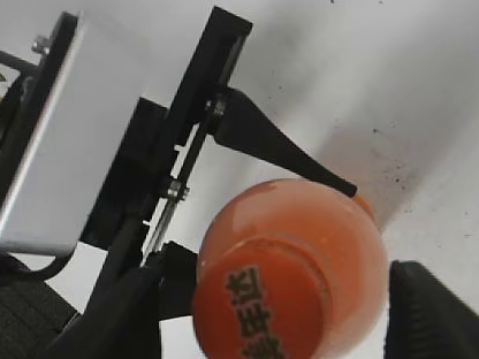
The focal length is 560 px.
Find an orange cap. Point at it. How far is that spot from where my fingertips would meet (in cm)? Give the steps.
Where the fingertips would meet: pixel (274, 309), depth ≈ 12.1 cm
Orange cap: pixel (260, 303), depth ≈ 12.1 cm
Ahead = object depth − fingertip depth = 12.1 − 12.1 = 0.0 cm
Right of the fingertips ≈ -0.3 cm
Down from the fingertips ≈ -0.1 cm
Total distance = √(ahead² + right² + down²) = √(0.0² + (-0.3)² + (-0.1)²) = 0.3 cm
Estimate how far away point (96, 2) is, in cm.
38.0
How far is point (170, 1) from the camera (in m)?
0.37
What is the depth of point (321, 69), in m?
0.36
